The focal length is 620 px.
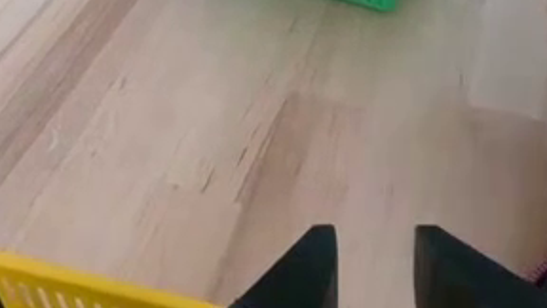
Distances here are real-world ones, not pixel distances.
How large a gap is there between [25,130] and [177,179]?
0.281 feet

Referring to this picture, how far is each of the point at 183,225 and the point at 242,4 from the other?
154 millimetres

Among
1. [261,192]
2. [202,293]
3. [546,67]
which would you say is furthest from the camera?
[546,67]

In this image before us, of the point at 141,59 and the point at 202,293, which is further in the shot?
the point at 141,59

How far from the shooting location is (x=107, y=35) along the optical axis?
1.185 feet

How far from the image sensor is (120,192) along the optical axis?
0.295 metres

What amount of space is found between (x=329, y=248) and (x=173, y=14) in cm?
30.0

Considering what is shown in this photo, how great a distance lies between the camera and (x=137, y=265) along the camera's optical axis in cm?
27.2

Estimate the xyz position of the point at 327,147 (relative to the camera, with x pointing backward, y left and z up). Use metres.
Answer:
(-0.307, -0.028, 0.003)

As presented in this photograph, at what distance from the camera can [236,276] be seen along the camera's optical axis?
0.874 feet

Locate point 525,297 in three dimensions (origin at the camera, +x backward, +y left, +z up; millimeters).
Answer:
(-73, -31, -18)

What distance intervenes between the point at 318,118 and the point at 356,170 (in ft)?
0.122

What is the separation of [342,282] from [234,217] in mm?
58

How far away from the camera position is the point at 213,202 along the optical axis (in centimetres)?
29.0

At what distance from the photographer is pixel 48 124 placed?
0.321 metres

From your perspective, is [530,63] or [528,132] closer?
[528,132]

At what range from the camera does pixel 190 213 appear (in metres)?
0.287

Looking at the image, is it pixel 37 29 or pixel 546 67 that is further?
pixel 37 29

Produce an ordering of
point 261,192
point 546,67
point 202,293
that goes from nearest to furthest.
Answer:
point 202,293 → point 261,192 → point 546,67

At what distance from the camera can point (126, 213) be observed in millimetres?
288

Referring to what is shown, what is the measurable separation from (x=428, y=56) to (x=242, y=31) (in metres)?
0.108

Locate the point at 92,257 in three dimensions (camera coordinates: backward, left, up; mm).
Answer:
(-275, 78, -45)

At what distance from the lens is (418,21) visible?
362 millimetres
